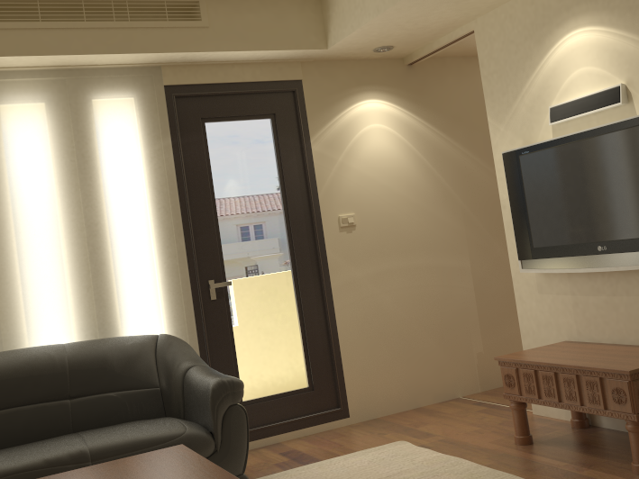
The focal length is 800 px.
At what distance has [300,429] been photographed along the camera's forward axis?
5494mm

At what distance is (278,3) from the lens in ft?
17.5

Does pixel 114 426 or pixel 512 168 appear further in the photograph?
pixel 512 168

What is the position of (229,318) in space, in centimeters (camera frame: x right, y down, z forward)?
(-60, 53, 537)

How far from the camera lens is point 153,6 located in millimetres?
5066

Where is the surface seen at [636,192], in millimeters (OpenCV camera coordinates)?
(1610, -241, 4057)

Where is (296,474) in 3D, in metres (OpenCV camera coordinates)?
(-0.13, 1.33, 4.57)

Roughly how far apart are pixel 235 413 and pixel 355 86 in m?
2.71

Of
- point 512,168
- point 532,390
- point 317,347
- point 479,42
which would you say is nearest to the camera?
point 532,390

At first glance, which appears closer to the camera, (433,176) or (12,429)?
(12,429)

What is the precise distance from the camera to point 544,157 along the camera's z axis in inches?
182

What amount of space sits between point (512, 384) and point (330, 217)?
1836mm

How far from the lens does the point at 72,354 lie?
4551mm

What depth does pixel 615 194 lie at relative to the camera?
4186 millimetres

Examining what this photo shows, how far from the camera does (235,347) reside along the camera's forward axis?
17.7 feet

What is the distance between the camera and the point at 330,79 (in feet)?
19.0

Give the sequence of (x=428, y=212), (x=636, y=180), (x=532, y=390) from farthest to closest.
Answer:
1. (x=428, y=212)
2. (x=532, y=390)
3. (x=636, y=180)

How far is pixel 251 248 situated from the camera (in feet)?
18.0

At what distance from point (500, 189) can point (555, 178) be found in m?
0.66

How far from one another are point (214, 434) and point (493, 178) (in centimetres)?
325

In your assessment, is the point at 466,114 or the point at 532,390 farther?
the point at 466,114

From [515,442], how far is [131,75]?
10.7ft

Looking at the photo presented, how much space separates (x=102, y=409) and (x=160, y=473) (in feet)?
5.00
